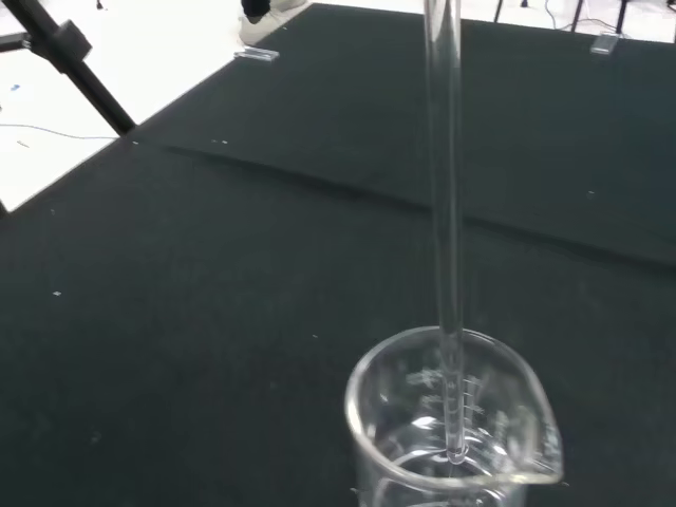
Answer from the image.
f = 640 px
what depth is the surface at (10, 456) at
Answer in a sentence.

The surface at (10, 456) lies at roughly 337 millimetres from the camera.

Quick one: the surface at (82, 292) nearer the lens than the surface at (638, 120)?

yes

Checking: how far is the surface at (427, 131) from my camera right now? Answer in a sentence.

The camera is separated from the surface at (427, 131) by 548 millimetres.

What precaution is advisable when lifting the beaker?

Grip gently; it appears fragile.

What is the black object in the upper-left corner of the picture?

It is a slanted black pole with a bulky joint, resembling part of a stand or tripod.

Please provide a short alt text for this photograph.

A transparent vessel with a slender rod standing in it is set against a dark surface.

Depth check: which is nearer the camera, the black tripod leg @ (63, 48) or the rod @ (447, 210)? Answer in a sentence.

Of the black tripod leg @ (63, 48) and the rod @ (447, 210), the camera is closer to the rod.

